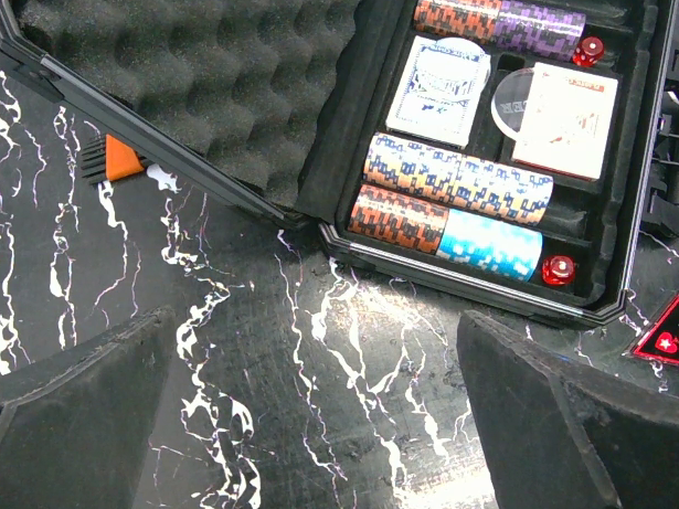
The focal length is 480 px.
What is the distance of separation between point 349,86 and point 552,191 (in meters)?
0.167

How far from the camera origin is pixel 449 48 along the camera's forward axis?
400 mm

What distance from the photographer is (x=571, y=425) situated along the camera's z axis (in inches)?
3.29

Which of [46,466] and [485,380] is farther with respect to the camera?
[485,380]

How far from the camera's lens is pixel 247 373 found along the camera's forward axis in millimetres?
365

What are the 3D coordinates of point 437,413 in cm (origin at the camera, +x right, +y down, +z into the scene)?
(7.2, 11.7, 35.2)

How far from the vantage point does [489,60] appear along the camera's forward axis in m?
0.399

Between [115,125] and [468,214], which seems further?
[468,214]

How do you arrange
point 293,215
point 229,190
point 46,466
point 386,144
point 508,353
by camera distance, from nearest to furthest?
point 46,466
point 508,353
point 229,190
point 293,215
point 386,144

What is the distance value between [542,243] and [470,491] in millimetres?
188

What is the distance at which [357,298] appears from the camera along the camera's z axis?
378 mm

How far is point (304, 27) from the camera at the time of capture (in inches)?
13.74

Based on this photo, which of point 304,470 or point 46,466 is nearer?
point 46,466

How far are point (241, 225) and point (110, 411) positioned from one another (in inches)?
11.91

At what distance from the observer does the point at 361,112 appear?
0.360 meters

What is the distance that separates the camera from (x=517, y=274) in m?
0.340

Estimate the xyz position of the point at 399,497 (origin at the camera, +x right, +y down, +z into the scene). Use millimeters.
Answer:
(42, 173, 337)

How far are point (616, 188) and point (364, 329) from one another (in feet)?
0.693

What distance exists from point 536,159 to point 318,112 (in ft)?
0.560

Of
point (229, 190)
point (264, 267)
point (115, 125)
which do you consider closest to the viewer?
point (115, 125)

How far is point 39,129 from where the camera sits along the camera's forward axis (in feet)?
1.417

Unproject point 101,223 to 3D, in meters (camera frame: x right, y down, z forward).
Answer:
(-0.206, -0.027, 0.404)

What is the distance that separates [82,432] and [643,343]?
38.0 cm
